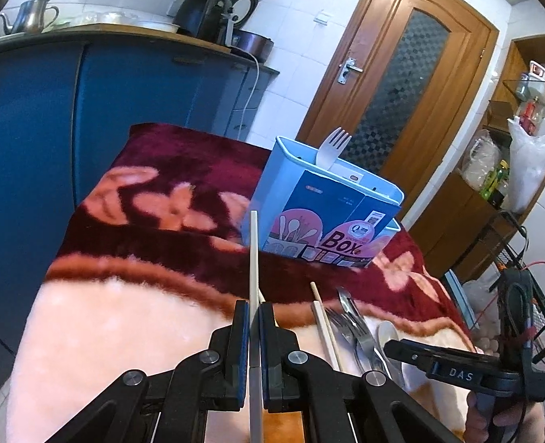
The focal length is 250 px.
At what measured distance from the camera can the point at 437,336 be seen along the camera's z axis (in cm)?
26.8

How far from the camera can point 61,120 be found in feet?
1.089

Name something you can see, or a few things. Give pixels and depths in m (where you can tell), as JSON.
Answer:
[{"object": "wooden door", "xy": [402, 89], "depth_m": 1.165}, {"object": "pale chopstick", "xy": [254, 250]}, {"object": "white fork", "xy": [332, 146], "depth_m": 0.271}, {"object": "blue utensil box", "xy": [326, 210], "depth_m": 0.236}]

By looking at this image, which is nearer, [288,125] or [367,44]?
[367,44]

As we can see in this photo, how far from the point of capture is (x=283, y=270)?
257 mm

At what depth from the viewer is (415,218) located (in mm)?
1415

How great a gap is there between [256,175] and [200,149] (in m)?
0.114

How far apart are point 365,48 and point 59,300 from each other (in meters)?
1.606

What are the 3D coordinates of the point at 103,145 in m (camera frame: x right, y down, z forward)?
(-0.412, -0.200, 0.492)

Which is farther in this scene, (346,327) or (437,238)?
(437,238)

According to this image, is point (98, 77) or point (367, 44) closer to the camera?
point (98, 77)

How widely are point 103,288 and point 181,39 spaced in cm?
66.2

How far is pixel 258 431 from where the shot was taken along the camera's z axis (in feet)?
0.254

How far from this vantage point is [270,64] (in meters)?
1.319

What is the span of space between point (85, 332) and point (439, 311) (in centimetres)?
45.6

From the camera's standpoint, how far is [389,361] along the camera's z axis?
20.2 cm

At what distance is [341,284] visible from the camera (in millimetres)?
279

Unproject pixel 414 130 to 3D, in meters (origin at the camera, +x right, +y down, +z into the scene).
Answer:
(0.860, -0.564, 1.252)
